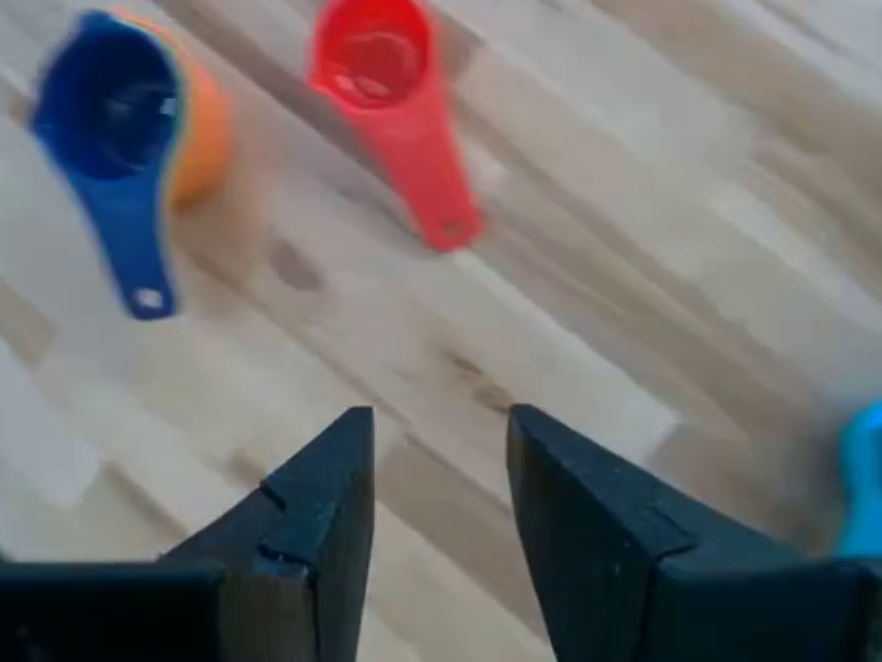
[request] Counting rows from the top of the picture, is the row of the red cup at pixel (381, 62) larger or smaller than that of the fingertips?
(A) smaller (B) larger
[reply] A
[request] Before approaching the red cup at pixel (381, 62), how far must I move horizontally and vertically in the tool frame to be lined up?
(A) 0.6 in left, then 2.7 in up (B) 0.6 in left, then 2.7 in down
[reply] A
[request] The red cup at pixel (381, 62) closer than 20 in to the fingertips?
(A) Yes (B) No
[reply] A
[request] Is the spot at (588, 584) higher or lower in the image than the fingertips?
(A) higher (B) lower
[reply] B
